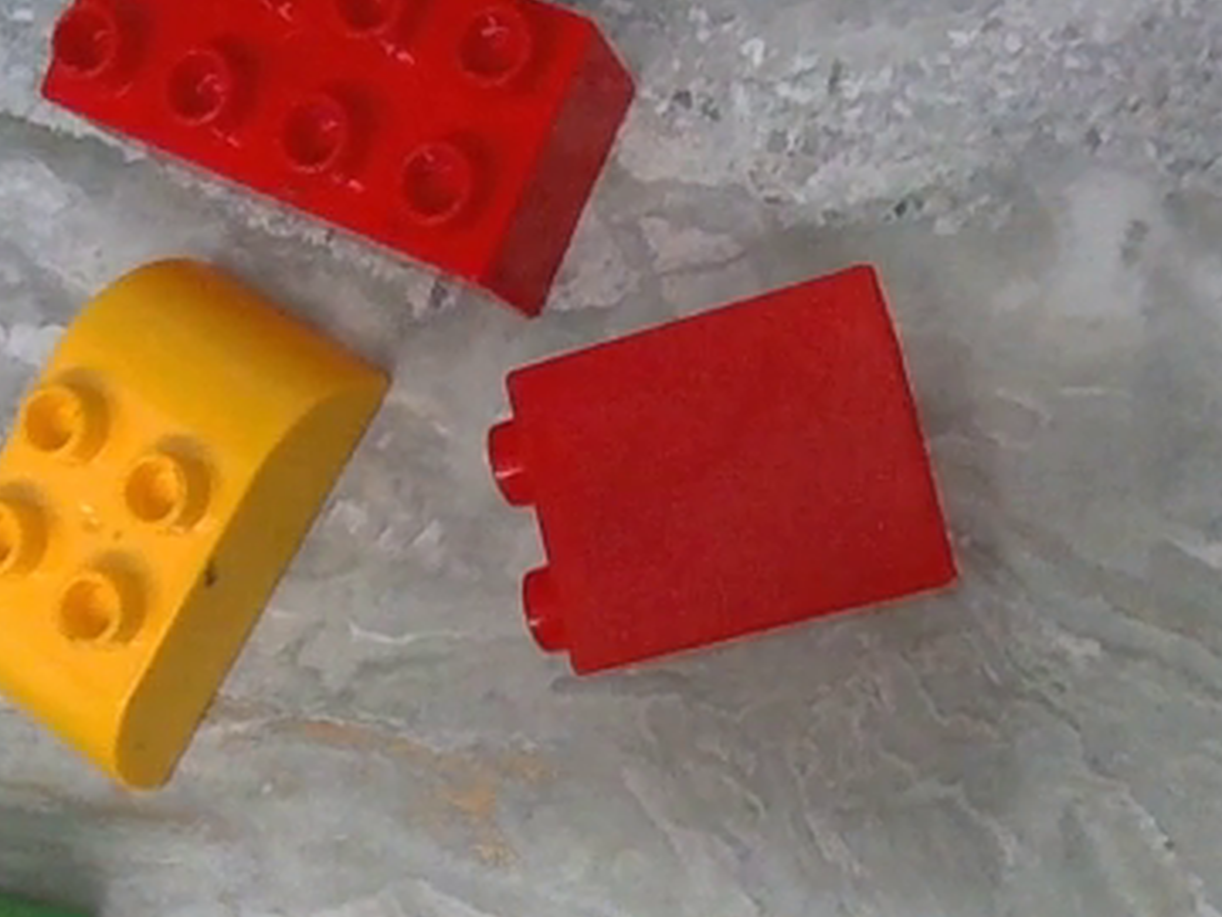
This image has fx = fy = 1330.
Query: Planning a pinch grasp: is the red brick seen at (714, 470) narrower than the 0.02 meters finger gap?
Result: No.
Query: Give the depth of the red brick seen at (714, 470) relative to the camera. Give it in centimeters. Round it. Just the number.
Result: 13
